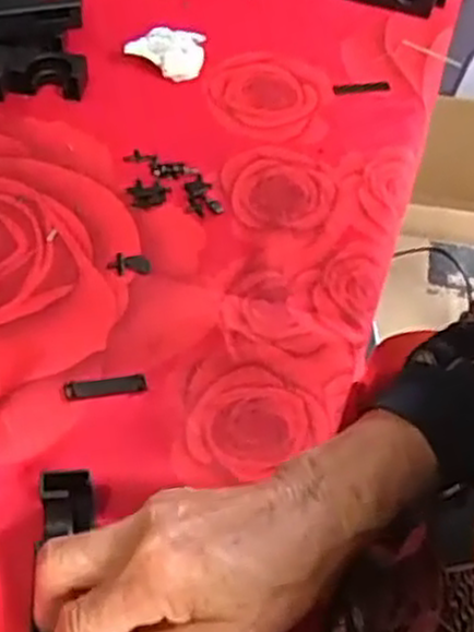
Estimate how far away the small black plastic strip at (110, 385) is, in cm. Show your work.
Opposite edges: (63, 392), (147, 383)
Real size: about 4.7 cm
Size in the image = sqrt((147 - 63)^2 + (392 - 383)^2) = 84 px
Focal length: about 840 px
Depth = focal length * real size / size in the image = 840 * 4.7 / 84 = 47.0 cm
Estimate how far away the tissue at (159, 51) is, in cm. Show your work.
Opposite edges: (123, 47), (204, 61)
Real size: about 6.5 cm
Size in the image = sqrt((204 - 123)^2 + (61 - 47)^2) = 82 px
Depth = focal length * real size / size in the image = 840 * 6.5 / 82 = 66.6 cm
